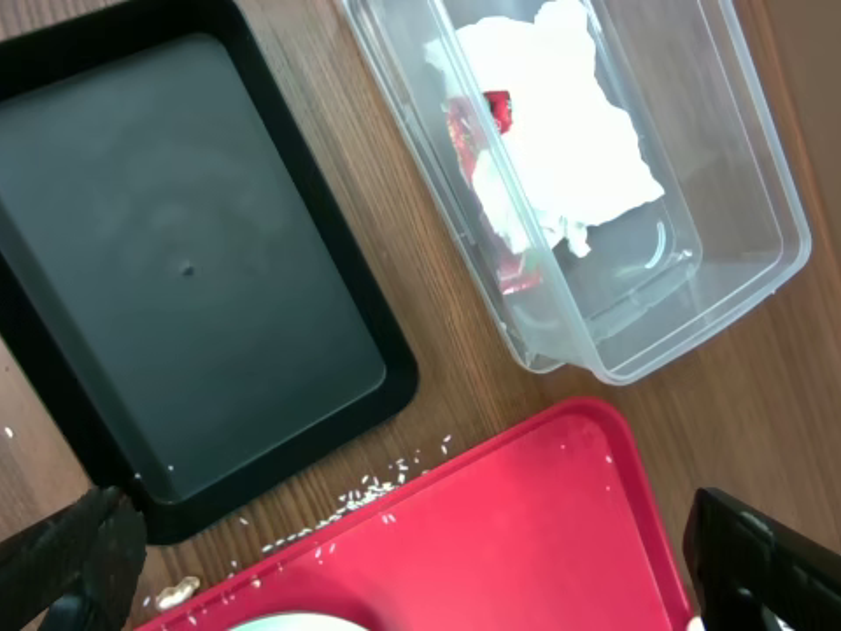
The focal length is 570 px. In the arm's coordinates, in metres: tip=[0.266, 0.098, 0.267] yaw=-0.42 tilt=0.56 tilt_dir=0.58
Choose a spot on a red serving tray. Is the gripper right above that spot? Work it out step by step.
Red serving tray: at (521, 545)
Where the gripper would land: (270, 371)
Gap right in the image ≈ 0.181 m
Gap up in the image ≈ -0.133 m
Image right, in the arm's axes = (cos(yaw), sin(yaw)) = (cos(-0.42), sin(-0.42)) = (0.913, -0.408)
Image up, in the arm's axes = (-sin(yaw), cos(yaw)) = (0.408, 0.913)
Move = gap right × image right + gap up × image up = 0.181 × (0.913, -0.408) + (-0.133) × (0.408, 0.913) = (0.111, -0.195) m
New position = tip + move = (0.266, 0.098) + (0.111, -0.195) = (0.377, -0.097) m
Distance to move = √(0.111² + (-0.195)²) = 0.224 m
Lined up (within 0.02 m)? 0.224 ≥ 0.02, so no
